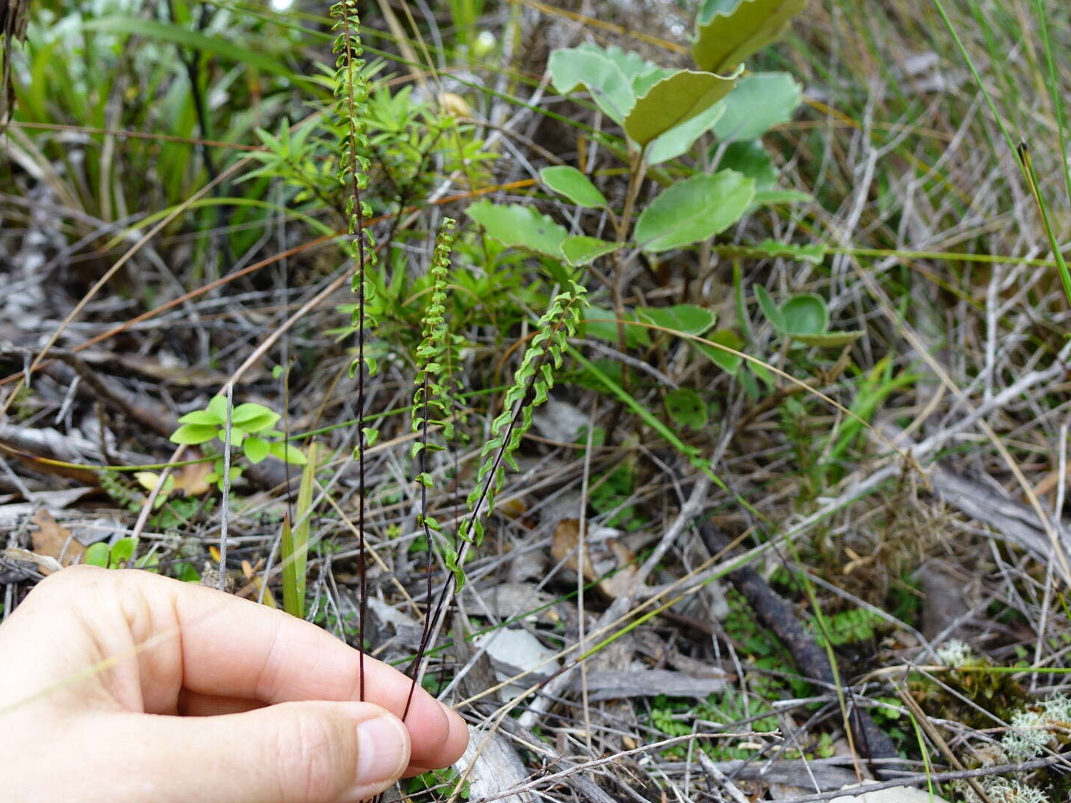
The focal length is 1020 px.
Q1. If I'm looking through this camera, how far away is the wavy-edged leaf located at x=694, y=210 in inches?
A1. 17.1 in

Q2. If I'm looking through this camera, how far away is the small green plant located at x=515, y=419 in inches?
A2. 13.2 in

Q3. If I'm looking through this camera, how far away is the dark wiry fern stipe located at x=359, y=250 in inches?
A3. 12.7 in

Q4. If I'm looking through this camera, how far away is the dry stick located at x=630, y=597 in inches?
A4. 17.5 in

Q5. I'm curious how wide the small green plant located at x=515, y=419 is. (Unit: inches)
A5. 0.4 in

Q6. how long is the wavy-edged leaf located at x=694, y=210
(Unit: inches)
A6. 2.2 in

